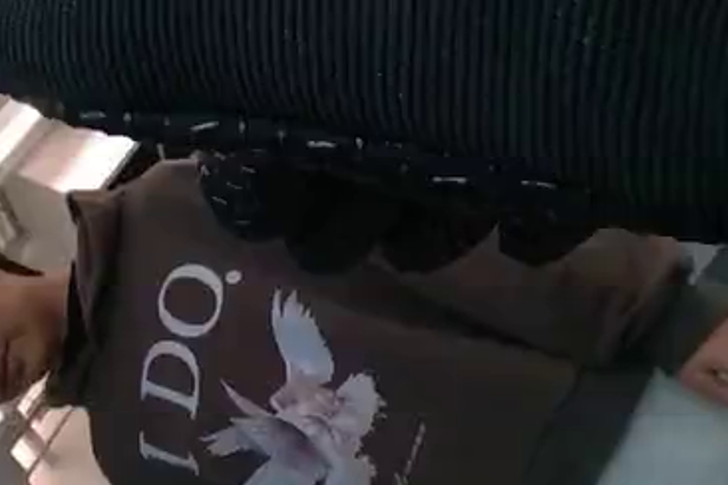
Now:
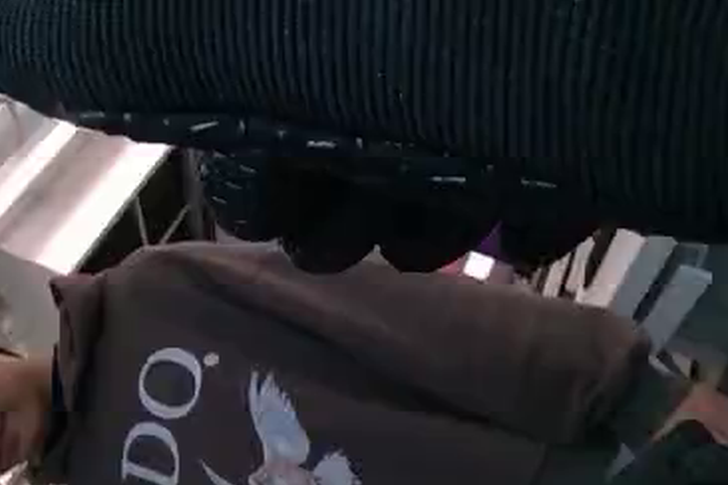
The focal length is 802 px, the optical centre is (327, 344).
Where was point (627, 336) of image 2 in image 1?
[666, 256]
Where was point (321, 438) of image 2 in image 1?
[346, 358]
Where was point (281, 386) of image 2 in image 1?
[305, 305]
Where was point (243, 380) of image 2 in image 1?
[266, 298]
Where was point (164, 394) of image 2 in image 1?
[184, 312]
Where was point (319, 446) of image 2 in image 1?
[344, 366]
